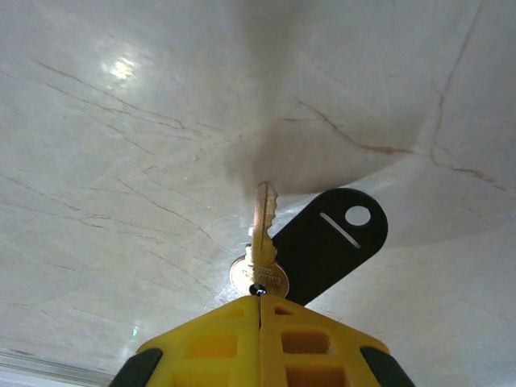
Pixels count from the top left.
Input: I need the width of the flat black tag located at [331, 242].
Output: 1.4 inches
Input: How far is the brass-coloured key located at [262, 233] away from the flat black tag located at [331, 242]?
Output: 0.8 inches
